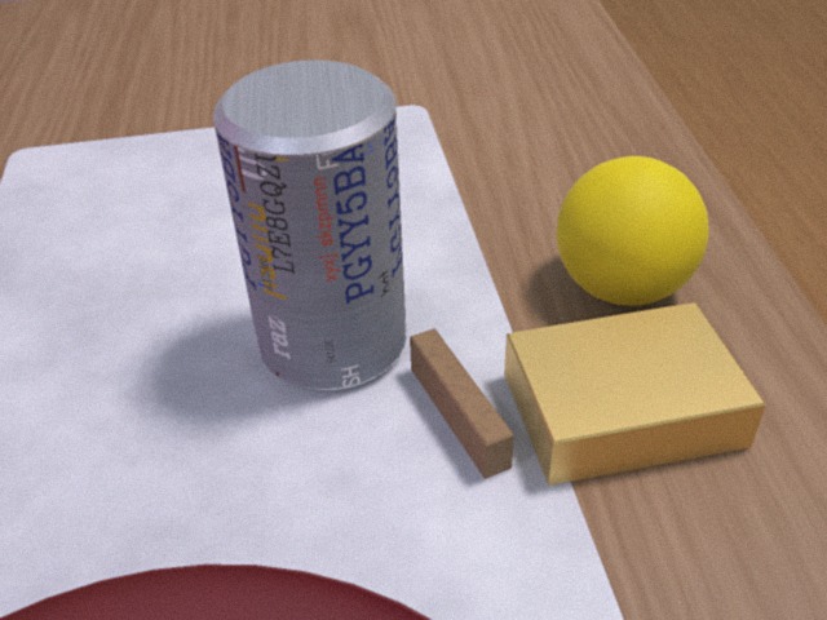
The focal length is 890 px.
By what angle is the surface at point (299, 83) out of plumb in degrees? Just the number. 90
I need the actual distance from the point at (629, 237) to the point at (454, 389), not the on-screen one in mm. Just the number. 99
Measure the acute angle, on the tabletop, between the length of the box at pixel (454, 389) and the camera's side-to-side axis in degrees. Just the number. 65
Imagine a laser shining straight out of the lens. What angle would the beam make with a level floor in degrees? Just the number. 41
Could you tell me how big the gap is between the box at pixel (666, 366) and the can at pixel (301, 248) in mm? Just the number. 45
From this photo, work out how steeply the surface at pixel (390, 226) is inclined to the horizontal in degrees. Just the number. 90
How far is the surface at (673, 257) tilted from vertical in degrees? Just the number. 13
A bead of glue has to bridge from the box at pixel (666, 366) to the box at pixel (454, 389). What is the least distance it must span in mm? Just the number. 11
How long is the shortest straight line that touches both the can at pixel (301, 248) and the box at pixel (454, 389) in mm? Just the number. 6
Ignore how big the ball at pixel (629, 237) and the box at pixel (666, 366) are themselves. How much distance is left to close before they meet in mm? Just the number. 11
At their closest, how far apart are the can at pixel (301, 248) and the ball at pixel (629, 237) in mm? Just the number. 73
